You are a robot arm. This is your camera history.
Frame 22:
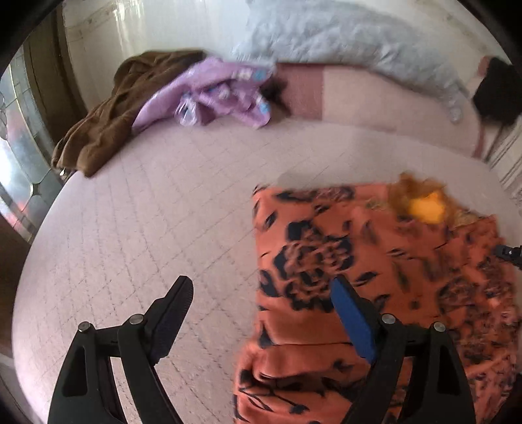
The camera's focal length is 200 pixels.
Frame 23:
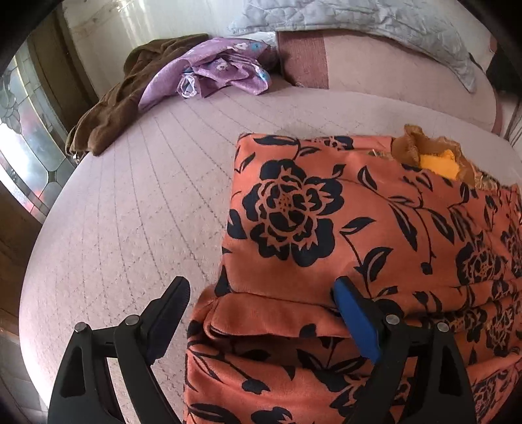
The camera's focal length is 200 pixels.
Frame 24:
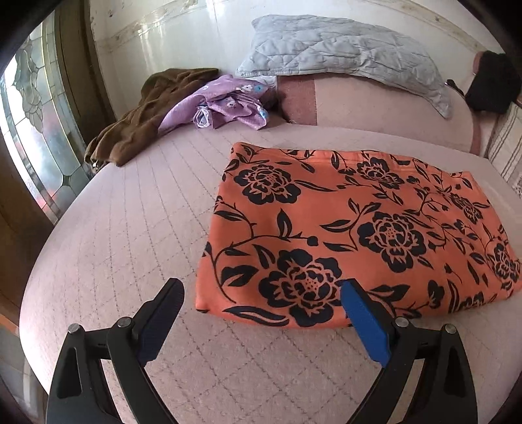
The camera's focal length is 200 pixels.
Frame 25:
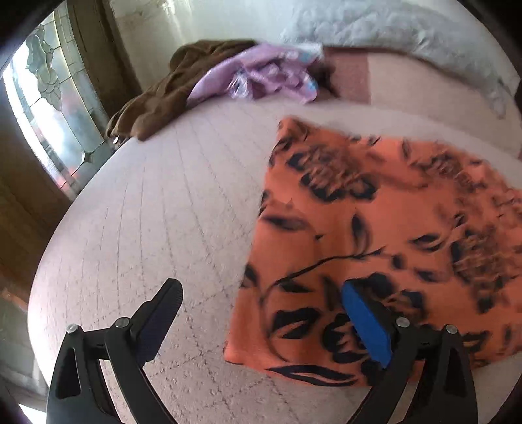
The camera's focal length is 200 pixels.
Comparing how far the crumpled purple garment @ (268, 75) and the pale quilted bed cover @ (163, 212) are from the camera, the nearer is the pale quilted bed cover.
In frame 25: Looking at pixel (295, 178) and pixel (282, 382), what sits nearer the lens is pixel (282, 382).
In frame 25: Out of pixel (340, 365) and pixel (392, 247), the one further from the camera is pixel (392, 247).
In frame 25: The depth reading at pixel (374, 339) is 6 centimetres.
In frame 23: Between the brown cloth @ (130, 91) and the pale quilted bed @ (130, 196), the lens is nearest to the pale quilted bed.
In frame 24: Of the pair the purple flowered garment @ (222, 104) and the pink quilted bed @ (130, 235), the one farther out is the purple flowered garment.
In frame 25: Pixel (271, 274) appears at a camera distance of 10 centimetres.
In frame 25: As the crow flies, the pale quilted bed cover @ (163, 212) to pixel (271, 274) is 16 centimetres.
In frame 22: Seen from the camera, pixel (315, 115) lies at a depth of 40 centimetres.
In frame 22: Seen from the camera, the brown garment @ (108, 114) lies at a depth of 29 centimetres.
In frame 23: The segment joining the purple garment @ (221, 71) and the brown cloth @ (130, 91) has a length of 24 centimetres.
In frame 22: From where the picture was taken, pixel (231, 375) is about 12 centimetres away.
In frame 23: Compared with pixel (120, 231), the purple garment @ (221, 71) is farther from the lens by 9 centimetres.
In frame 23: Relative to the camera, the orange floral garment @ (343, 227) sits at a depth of 12 centimetres.
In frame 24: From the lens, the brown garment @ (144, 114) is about 43 centimetres away.
